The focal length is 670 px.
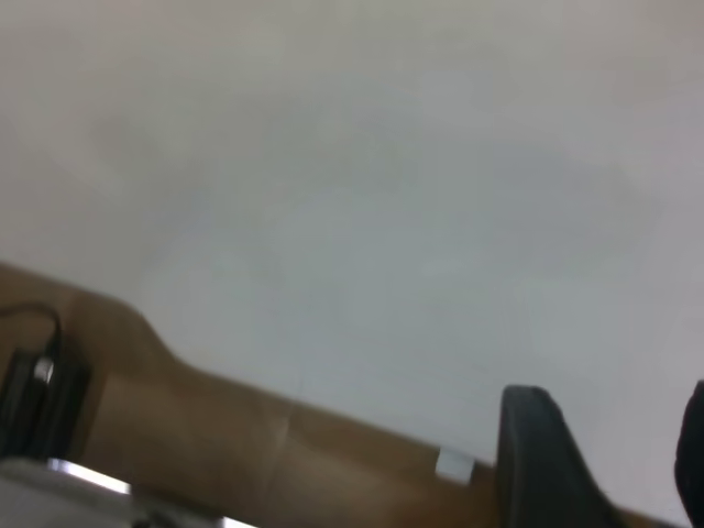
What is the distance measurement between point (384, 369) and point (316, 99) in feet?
0.612

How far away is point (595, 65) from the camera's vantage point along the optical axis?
0.454 metres

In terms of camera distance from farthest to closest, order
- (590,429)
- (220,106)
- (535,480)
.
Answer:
(220,106)
(590,429)
(535,480)

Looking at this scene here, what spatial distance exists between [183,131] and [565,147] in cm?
25.3

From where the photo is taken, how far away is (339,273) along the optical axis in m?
0.422

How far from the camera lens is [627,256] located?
42.1 cm

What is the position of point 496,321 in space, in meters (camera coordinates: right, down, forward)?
(0.093, 0.032, 0.412)

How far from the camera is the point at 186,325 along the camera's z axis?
0.416m

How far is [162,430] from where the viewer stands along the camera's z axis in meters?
0.788

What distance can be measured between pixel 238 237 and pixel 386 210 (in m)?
0.097

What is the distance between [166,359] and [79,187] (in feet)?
0.421

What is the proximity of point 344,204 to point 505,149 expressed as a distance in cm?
11.2

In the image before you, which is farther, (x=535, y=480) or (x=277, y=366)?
(x=277, y=366)

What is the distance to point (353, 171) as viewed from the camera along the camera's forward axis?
439mm

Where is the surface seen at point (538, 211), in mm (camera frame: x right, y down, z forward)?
(123, -37, 429)

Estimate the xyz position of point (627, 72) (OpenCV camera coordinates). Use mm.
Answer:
(188, -133, 452)

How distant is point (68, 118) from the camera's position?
1.485ft

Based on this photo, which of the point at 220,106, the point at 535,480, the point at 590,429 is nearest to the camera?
the point at 535,480

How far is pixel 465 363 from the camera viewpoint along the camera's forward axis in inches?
15.96

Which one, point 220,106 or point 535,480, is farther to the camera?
point 220,106

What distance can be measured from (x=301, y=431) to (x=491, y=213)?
0.185 m

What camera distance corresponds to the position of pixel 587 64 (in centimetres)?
45.4

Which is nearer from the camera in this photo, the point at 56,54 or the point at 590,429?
the point at 590,429
